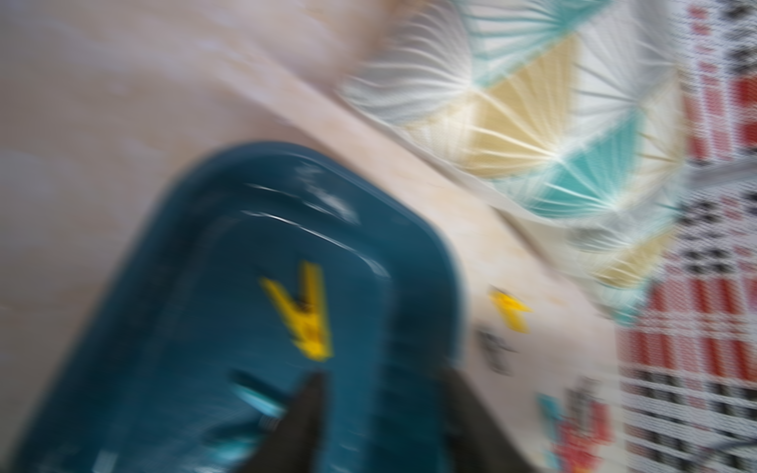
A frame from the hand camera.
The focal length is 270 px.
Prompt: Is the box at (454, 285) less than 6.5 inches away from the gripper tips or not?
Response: Yes

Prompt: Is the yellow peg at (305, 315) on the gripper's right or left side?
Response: Left

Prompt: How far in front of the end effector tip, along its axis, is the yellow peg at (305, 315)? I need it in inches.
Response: Roughly 2.4 inches

